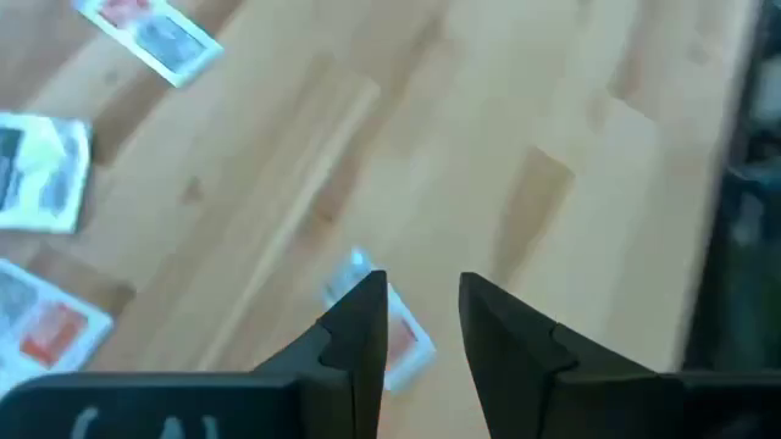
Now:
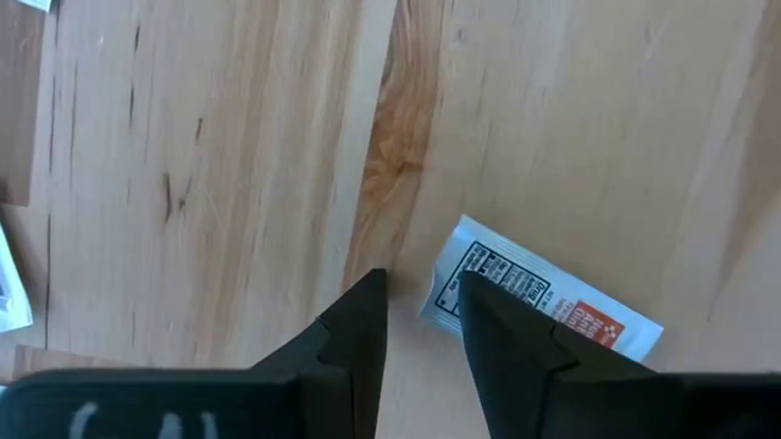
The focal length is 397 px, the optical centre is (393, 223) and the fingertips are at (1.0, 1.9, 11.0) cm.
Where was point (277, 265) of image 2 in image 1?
[237, 250]
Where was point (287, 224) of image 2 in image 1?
[252, 231]
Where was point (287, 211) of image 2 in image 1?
[255, 224]
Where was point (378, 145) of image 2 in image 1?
[315, 204]
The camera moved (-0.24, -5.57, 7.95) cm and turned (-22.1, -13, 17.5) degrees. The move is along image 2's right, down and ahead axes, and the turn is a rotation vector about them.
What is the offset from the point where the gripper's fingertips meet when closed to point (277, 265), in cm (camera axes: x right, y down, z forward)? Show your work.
In image 1: (237, 250)
Lens distortion: small
Corrected for the turn = (237, 250) rotated by (22.1, 13, -17.5) degrees = (322, 129)
Disparity in y = 129 - 265 = -136 px
Pixels from centre = 129 - 223 = -94 px
Depth = (focal length × move down - pixels from centre × move ahead) / disparity = (397 × (-5.57) - (-94) × 7.95) / (-136) = (-2211.29 - (-747.3)) / (-136) = -1463.99 / (-136) = 10.8 cm
Right of the camera = (x - centre x) × depth / focal length = (277 - 393) × 10.8 / 397 = -3.2 cm
Down from the camera = (y - centre y) × depth / focal length = (265 - 223) × 10.8 / 397 = 1.1 cm
From the fingertips = (right, down, depth) - fingertips = (-3.2, 1.1, 10.8) - (1.0, 1.9, 11.0) = (-4.2, -0.8, -0.2) cm
Between the fingers? maybe
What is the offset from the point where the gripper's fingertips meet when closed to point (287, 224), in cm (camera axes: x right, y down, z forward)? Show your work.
In image 1: (252, 231)
Lens distortion: small
Corrected for the turn = (252, 231) rotated by (22.1, 13, -17.5) degrees = (328, 107)
Disparity in y = 107 - 224 = -117 px
Pixels from centre = 107 - 223 = -116 px
Depth = (focal length × move down - pixels from centre × move ahead) / disparity = (397 × (-5.57) - (-116) × 7.95) / (-117) = (-2211.29 - (-922.2)) / (-117) = -1289.09 / (-117) = 11.0 cm
Right of the camera = (x - centre x) × depth / focal length = (287 - 393) × 11.0 / 397 = -2.9 cm
Down from the camera = (y - centre y) × depth / focal length = (224 - 223) × 11.0 / 397 = 0.0 cm
From the fingertips = (right, down, depth) - fingertips = (-2.9, 0.0, 11.0) - (1.0, 1.9, 11.0) = (-3.9, -1.9, 0.0) cm
Between the fingers? maybe
